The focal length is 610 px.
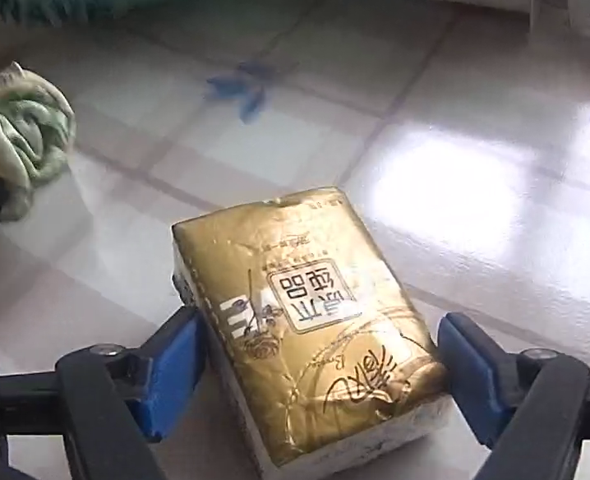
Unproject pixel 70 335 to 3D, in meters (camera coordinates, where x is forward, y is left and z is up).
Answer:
(0.192, 0.074, -0.032)

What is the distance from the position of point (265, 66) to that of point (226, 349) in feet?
0.672

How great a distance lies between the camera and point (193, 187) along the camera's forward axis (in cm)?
23.8

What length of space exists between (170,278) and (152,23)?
0.587ft

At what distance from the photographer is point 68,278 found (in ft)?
0.682

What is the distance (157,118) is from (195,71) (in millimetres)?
39

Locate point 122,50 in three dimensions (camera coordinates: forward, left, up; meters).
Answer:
(0.304, 0.092, 0.098)

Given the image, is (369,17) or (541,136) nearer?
(541,136)

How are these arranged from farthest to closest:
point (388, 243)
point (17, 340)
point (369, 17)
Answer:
point (369, 17)
point (388, 243)
point (17, 340)

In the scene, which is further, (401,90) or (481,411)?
(401,90)

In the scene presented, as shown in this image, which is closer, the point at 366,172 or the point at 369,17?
the point at 366,172

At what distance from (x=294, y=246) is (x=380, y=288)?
0.023 meters

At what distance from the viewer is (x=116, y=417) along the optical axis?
0.252 ft

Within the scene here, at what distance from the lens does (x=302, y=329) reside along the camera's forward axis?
0.123m

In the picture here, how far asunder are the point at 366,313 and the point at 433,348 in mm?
16

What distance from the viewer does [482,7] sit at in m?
0.329

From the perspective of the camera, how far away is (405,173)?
25.0 centimetres

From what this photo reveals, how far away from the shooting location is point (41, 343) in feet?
0.622

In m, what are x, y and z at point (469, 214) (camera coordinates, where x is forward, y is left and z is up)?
(0.236, -0.069, 0.010)

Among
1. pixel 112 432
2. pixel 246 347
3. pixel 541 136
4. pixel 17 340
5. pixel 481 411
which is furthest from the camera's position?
pixel 541 136

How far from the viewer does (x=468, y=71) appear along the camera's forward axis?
0.955ft

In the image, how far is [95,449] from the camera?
0.070 meters

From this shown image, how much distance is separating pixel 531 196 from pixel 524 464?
192 mm
